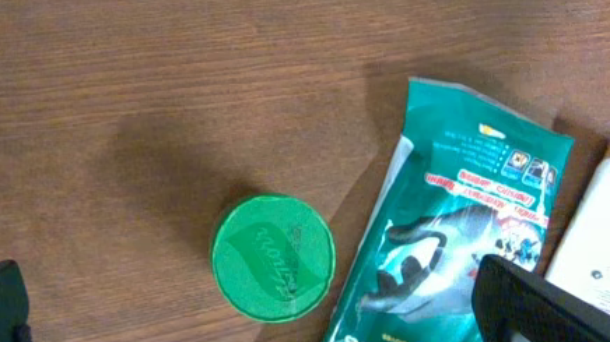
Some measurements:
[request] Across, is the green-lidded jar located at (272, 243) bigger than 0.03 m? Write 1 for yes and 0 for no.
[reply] 1
